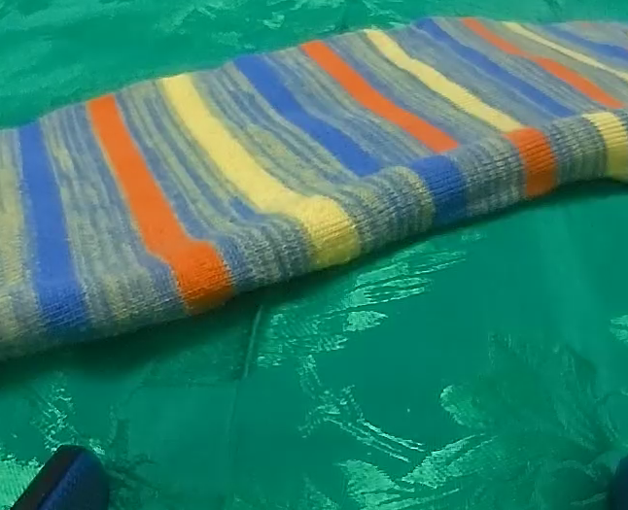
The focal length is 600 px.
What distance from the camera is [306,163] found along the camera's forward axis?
166 mm

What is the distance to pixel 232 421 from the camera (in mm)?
105

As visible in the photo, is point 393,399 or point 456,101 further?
point 456,101

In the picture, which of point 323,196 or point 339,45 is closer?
point 323,196

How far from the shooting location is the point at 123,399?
0.109 metres

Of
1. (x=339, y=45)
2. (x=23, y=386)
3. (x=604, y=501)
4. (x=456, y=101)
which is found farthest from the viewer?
(x=339, y=45)

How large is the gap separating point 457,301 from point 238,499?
63mm

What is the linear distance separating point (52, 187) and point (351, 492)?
122 millimetres

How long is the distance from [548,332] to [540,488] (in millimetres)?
37

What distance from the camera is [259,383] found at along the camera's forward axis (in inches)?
4.41

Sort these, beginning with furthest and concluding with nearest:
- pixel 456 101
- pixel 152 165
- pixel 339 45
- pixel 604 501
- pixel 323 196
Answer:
1. pixel 339 45
2. pixel 456 101
3. pixel 152 165
4. pixel 323 196
5. pixel 604 501

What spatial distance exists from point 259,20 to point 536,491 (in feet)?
0.755

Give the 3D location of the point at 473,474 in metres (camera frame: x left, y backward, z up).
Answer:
(-0.027, -0.096, -0.038)

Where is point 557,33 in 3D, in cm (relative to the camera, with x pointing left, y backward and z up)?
(-11.5, -25.9, 10.8)

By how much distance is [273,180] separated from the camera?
16.0 centimetres

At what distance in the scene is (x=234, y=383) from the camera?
112 mm

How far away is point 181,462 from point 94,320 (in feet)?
0.125

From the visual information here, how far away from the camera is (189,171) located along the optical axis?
16.7 centimetres

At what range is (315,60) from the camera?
216 millimetres

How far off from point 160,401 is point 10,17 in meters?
0.289

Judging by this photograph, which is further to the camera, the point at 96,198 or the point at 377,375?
the point at 96,198

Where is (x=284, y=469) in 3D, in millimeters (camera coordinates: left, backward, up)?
(5, -98, -37)

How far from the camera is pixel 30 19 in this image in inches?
11.21
